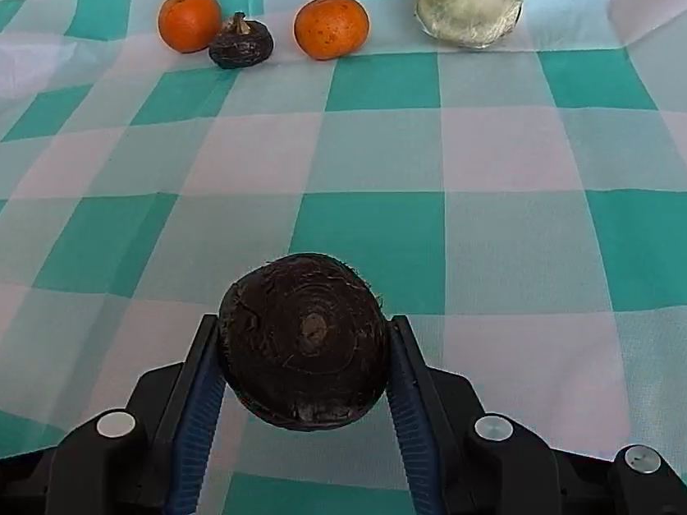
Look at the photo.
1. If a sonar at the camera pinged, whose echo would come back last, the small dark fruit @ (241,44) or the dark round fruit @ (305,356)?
the small dark fruit
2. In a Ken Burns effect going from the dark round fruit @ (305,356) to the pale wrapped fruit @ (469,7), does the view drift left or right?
right
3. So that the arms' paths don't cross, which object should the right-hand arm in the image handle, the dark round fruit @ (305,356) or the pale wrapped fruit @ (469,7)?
the pale wrapped fruit
